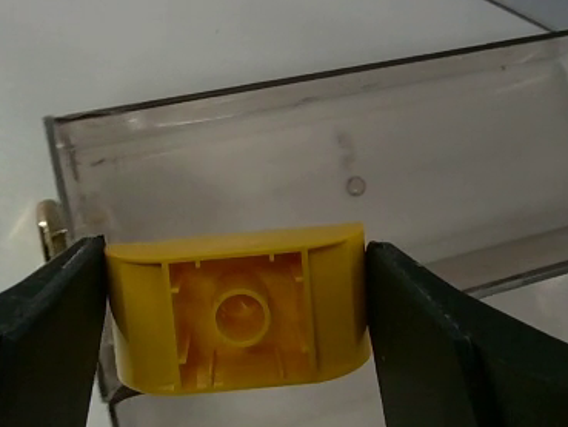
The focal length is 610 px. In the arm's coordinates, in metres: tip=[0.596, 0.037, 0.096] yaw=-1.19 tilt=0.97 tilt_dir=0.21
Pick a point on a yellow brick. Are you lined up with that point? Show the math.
Yellow brick: pixel (240, 310)
Where the gripper would land, going straight down: (235, 253)
Gap right in the picture ≈ -0.003 m
Gap up in the picture ≈ -0.011 m
Picture right, in the arm's axes = (cos(yaw), sin(yaw)) = (cos(-1.19), sin(-1.19)) = (0.372, -0.928)
Picture up, in the arm's axes = (-sin(yaw), cos(yaw)) = (0.928, 0.372)
Move = gap right × picture right + gap up × picture up = -0.003 × (0.372, -0.928) + (-0.011) × (0.928, 0.372) = (-0.011, -0.001) m
New position = tip + move = (0.596, 0.037) + (-0.011, -0.001) = (0.585, 0.036) m
Length of the move = √((-0.011)² + (-0.001)²) = 0.011 m
Lined up (within 0.02 m)? 0.011 < 0.02, so yes
